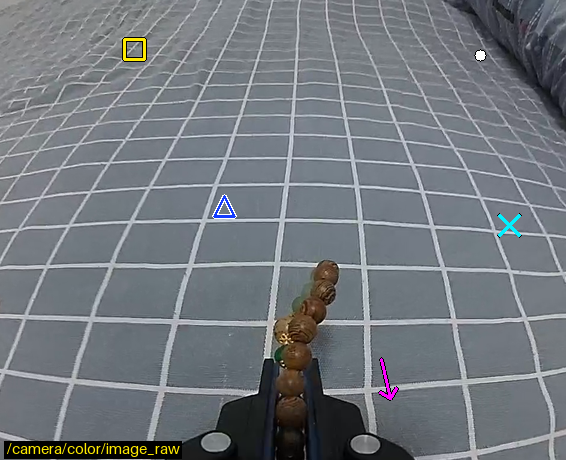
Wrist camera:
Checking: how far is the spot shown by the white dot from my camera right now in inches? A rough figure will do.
The spot shown by the white dot sits about 21 inches away.

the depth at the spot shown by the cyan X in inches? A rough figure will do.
Estimated at 9 inches.

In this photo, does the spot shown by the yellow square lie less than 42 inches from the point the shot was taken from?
yes

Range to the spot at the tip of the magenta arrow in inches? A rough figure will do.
Looks like 6 inches.

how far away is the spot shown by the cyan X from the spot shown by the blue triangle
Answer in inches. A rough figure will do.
My estimate is 8 inches.

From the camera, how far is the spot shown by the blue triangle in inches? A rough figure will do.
About 10 inches from the camera.

